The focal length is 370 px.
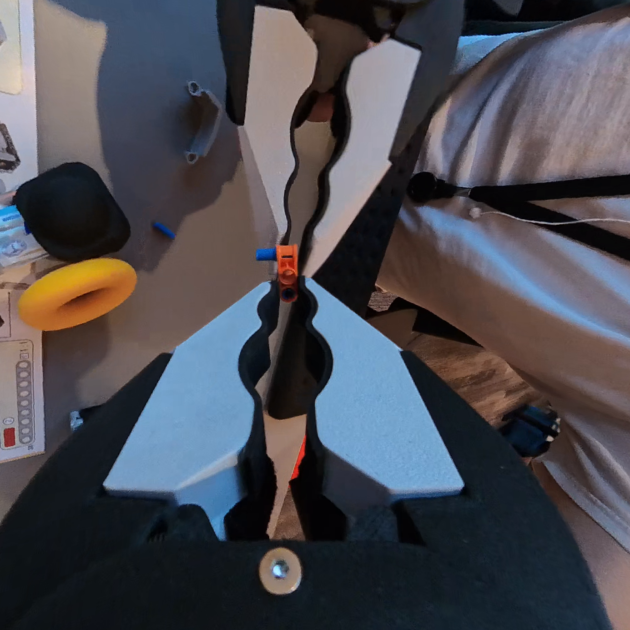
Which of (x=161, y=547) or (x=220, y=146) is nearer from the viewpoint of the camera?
(x=161, y=547)

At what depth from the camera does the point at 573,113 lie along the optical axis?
1.033 feet

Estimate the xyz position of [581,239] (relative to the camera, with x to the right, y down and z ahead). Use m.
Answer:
(0.225, -0.064, 0.331)

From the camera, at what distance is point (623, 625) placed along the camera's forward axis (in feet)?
0.871

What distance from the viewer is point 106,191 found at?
0.198 meters

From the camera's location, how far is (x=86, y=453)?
0.067 m

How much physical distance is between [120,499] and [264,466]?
15.60 inches

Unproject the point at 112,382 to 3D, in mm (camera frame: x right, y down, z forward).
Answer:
(-164, 54, 282)

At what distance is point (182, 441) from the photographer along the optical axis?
71 millimetres

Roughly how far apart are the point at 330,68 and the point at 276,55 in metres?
0.039

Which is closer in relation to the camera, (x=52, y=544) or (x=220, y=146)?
(x=52, y=544)

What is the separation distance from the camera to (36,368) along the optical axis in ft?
0.787

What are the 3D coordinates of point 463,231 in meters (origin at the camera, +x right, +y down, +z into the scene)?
(0.149, -0.085, 0.387)

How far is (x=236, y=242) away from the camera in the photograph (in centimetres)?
30.3

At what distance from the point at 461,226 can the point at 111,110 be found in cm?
32.6

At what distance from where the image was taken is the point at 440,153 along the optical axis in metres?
0.390

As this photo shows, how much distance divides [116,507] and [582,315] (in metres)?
0.389

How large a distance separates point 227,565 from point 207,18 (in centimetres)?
28.7

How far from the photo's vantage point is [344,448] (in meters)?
0.071

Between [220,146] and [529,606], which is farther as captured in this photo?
[220,146]

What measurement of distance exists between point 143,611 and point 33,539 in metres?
0.025
